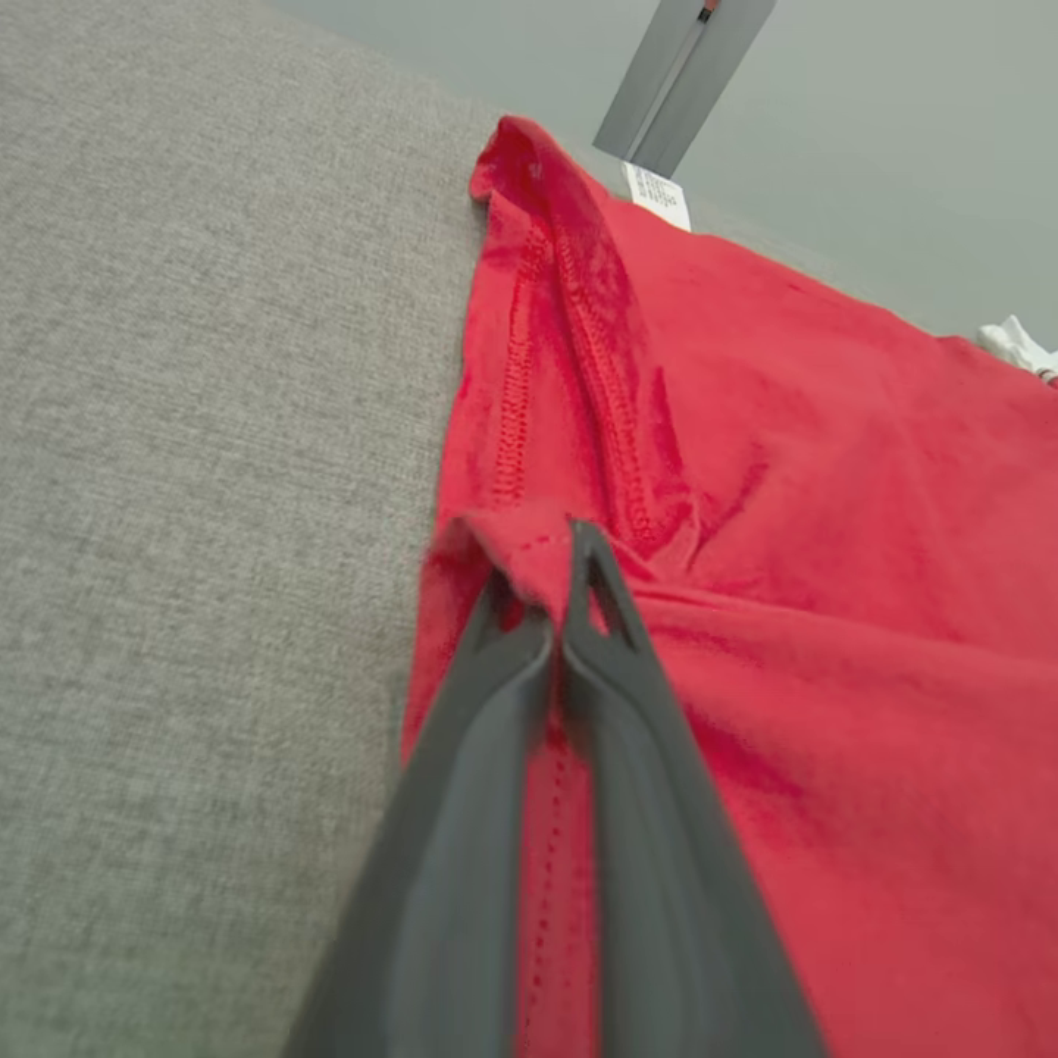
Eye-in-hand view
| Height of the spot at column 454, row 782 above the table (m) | 0.048 |
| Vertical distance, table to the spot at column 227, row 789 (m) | 0.000 |
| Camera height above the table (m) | 0.112 |
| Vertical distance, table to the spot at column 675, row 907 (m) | 0.055 |
